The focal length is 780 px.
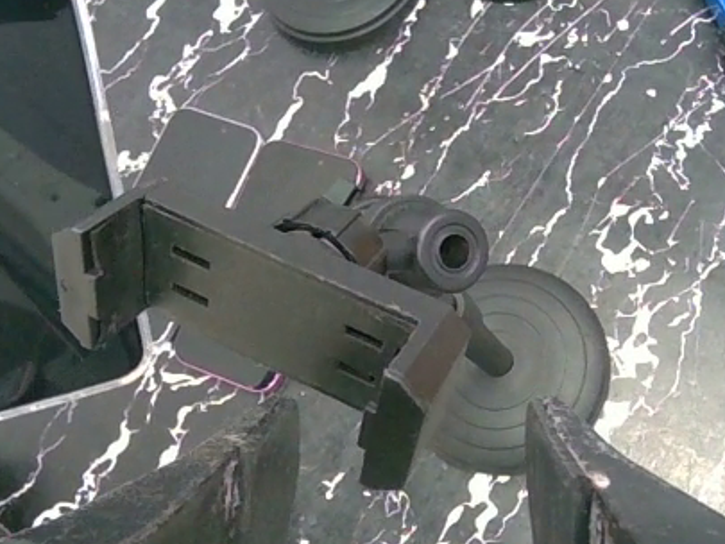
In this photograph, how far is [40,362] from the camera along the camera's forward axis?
27.7 centimetres

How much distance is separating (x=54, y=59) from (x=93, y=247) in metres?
0.108

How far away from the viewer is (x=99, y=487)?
0.461 meters

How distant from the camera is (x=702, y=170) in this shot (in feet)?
1.344

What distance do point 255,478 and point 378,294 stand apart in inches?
1.58

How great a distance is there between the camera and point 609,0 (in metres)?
0.461

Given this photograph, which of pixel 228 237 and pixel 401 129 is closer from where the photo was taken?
pixel 228 237

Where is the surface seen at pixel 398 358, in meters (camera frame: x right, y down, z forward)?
(0.006, 0.014, 0.125)

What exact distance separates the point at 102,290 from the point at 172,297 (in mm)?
14

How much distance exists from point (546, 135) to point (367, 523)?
0.785ft

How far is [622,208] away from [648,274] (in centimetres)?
4.1

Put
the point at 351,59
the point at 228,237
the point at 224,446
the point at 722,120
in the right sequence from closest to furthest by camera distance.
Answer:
1. the point at 224,446
2. the point at 228,237
3. the point at 722,120
4. the point at 351,59

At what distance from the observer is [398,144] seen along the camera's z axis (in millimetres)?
473

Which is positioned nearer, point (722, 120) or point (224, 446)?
point (224, 446)

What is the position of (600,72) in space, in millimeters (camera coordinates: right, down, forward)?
(139, -116, 447)

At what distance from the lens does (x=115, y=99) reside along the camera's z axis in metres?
0.551

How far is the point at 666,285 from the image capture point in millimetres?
396

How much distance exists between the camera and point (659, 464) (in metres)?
0.369

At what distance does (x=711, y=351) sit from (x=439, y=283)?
0.266 metres

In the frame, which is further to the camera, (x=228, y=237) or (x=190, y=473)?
(x=228, y=237)

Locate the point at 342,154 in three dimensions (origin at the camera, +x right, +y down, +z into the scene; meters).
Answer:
(-0.011, -0.071, 0.482)

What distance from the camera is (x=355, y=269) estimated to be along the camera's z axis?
0.465 ft

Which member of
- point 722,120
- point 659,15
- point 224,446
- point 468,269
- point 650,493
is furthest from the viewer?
point 659,15
